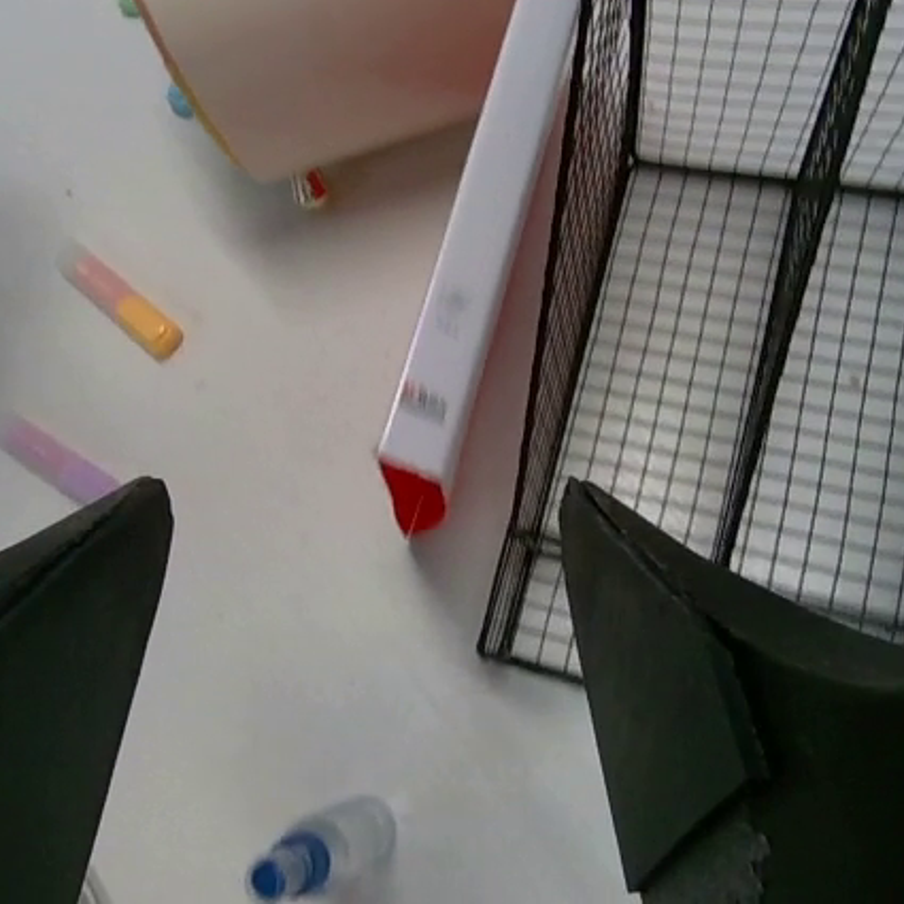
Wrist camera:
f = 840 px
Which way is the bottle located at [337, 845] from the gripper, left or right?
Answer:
left
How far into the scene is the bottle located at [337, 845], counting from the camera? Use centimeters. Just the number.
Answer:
34.5
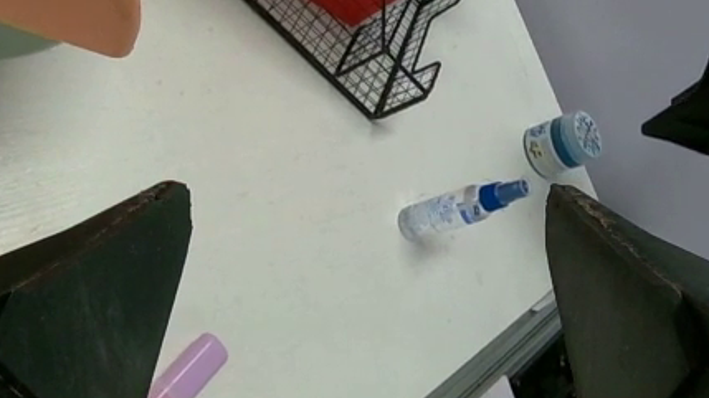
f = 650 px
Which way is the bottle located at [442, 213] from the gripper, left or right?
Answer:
right
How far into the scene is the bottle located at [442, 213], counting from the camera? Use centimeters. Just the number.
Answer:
56.2
